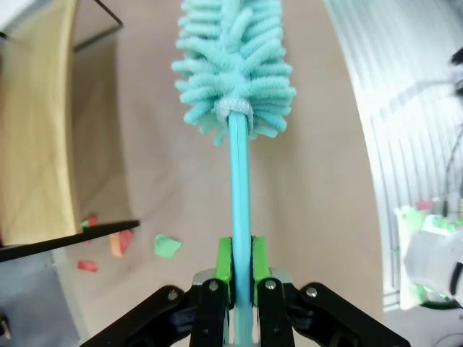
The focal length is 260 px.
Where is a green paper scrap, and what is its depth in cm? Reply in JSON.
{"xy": [166, 246], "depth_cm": 41.6}
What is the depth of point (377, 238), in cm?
36.7
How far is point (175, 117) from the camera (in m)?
0.423
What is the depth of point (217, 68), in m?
0.128
